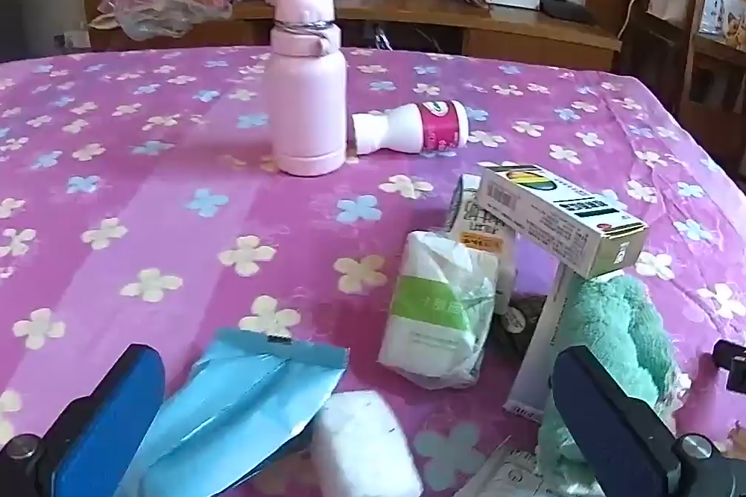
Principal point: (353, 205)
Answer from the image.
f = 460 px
position of the small white bottle wrt camera, x right, y up, z backward, units centimeters? [7.6, 8.7, -41.5]
